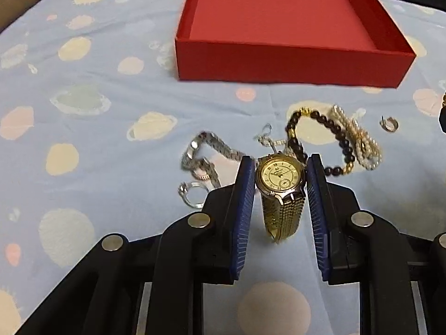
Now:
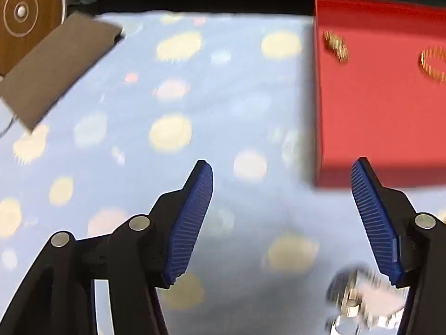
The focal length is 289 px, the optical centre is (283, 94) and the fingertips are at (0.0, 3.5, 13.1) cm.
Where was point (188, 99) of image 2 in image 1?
[92, 26]
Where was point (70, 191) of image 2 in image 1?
out of view
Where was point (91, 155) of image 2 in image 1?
[11, 73]
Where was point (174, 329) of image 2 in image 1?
[51, 193]
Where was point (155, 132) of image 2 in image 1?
[63, 50]
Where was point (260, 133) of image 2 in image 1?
[143, 45]
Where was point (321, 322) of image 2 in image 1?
[177, 187]
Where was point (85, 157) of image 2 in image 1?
[7, 75]
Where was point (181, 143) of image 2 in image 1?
[81, 55]
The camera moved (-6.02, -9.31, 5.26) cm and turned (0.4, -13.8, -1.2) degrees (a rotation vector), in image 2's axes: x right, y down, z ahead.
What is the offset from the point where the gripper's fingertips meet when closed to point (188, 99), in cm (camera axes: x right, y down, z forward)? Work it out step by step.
In image 1: (92, 26)
Lens distortion: too large to triangulate
Estimated depth ~ 30.0 cm
Right of the camera ~ -10.2 cm
Down from the camera ~ 0.5 cm
Offset = (right, down, depth) - fingertips = (-10.2, 0.5, 30.0) - (0.0, 3.5, 13.1) = (-10.2, -3.0, 16.9) cm
Is that point where the fingertips would close? no
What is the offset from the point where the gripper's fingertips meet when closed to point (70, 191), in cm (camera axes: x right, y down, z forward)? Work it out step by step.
In image 1: out of view, so can't triangulate
Estimated depth ~ 21.5 cm
Right of the camera ~ -21.0 cm
Down from the camera ~ 9.5 cm
Offset = (right, down, depth) - fingertips = (-21.0, 9.5, 21.5) - (0.0, 3.5, 13.1) = (-21.0, 6.0, 8.4) cm
Is that point where the fingertips would close? no
